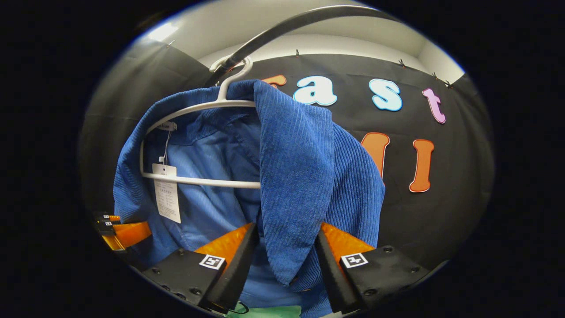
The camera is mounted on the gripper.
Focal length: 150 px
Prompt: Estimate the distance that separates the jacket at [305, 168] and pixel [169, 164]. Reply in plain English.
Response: The straight-line distance between the jacket at [305, 168] and pixel [169, 164] is 18.0 cm.

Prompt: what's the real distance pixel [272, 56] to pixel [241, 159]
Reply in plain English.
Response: The estimated distance from pixel [241, 159] to pixel [272, 56] is 108.8 cm.

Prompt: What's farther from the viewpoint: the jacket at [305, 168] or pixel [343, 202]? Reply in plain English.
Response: Comparing the jacket at [305, 168] with pixel [343, 202], the object at greater depth is pixel [343, 202].

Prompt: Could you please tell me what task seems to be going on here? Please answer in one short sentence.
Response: The gripper seems to be handling a blue corduroy garment on a hanger.

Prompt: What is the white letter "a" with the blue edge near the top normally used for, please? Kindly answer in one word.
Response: Decoration

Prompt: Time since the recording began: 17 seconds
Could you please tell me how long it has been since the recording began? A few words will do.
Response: 17 seconds

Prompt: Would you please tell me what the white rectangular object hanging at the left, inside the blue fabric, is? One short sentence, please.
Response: It is a paper tag.

